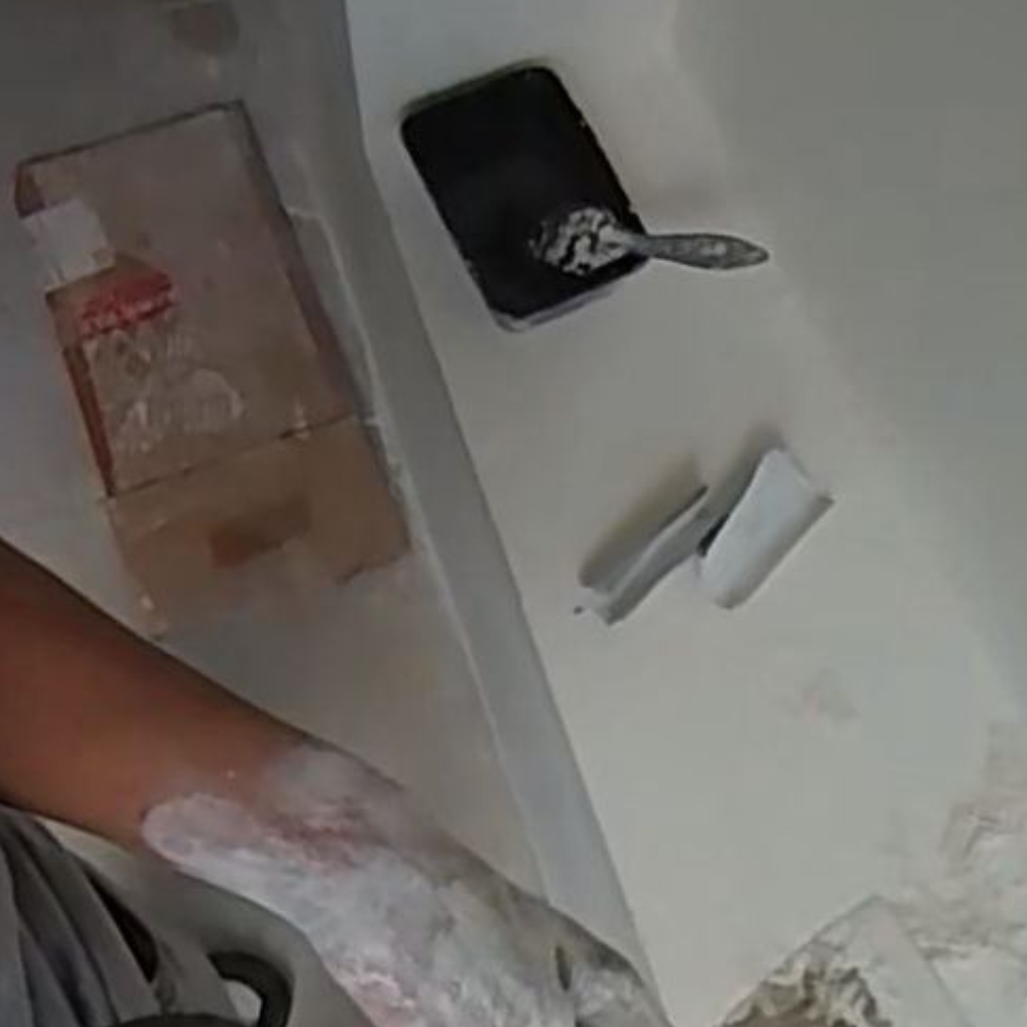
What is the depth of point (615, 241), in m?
0.90
